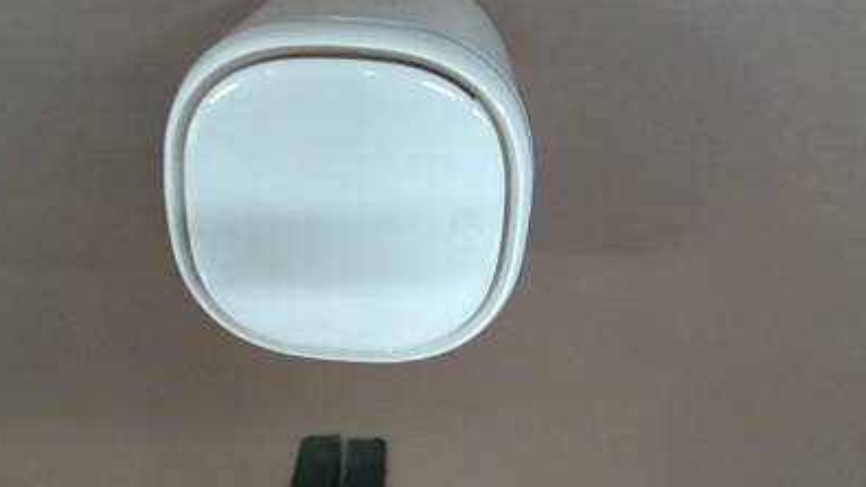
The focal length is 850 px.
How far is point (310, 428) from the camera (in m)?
0.519
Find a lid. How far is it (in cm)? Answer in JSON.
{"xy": [340, 183], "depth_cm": 29.7}
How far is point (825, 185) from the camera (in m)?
0.428
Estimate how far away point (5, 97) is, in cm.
44.6
